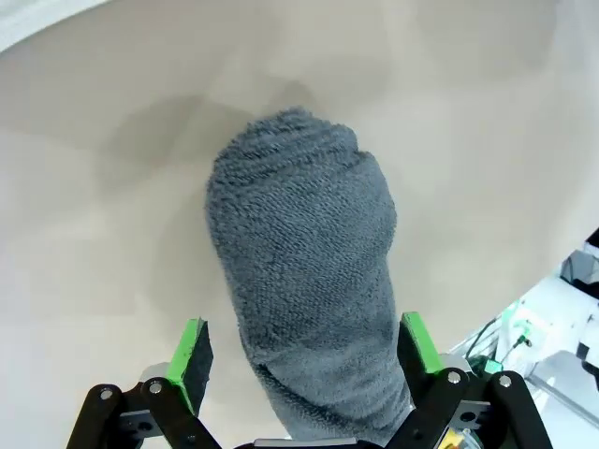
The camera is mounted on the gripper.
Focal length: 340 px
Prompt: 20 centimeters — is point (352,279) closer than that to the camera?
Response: Yep

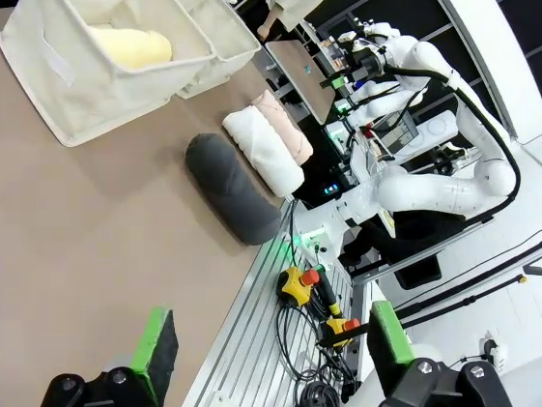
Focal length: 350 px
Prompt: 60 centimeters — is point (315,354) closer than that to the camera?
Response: Nope

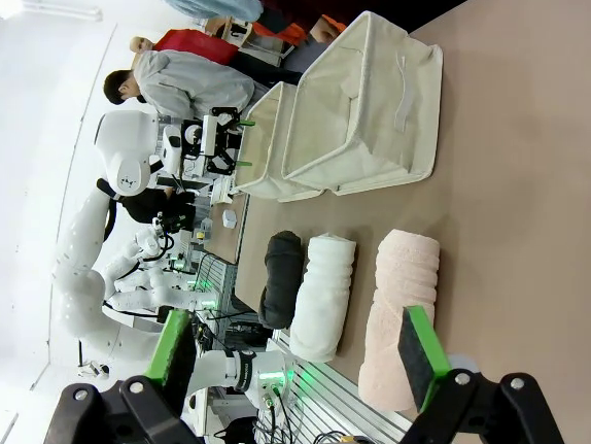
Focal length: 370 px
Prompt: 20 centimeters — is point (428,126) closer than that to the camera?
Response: Nope

